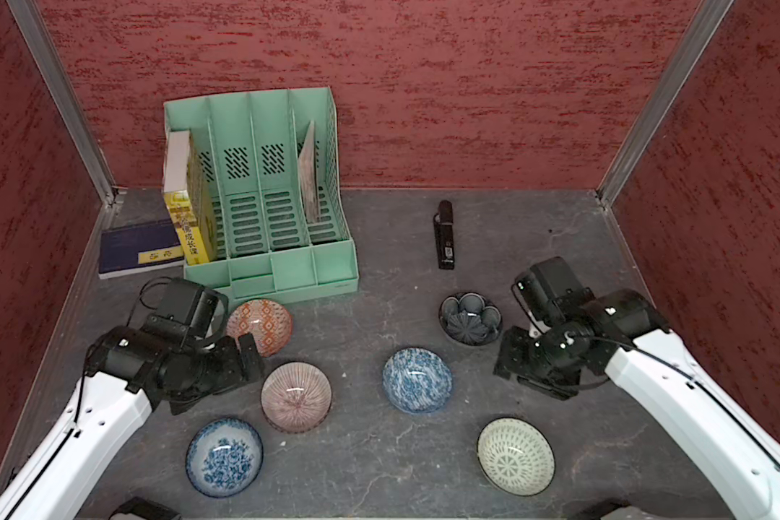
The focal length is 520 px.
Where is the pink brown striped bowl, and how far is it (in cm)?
(296, 395), 88.9 cm
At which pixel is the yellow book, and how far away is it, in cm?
(178, 204), 86.8 cm
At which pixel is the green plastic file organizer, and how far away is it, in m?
(274, 188), 1.213 m
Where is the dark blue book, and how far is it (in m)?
(152, 245), 1.098 m
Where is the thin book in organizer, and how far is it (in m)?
(308, 181), 1.071 m
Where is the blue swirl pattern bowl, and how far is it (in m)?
(416, 380), 0.924 m
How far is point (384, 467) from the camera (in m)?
0.844
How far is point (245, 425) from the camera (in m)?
0.831
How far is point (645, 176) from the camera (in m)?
1.136
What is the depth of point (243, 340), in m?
0.721
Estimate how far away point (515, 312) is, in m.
1.036
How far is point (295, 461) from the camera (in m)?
0.849
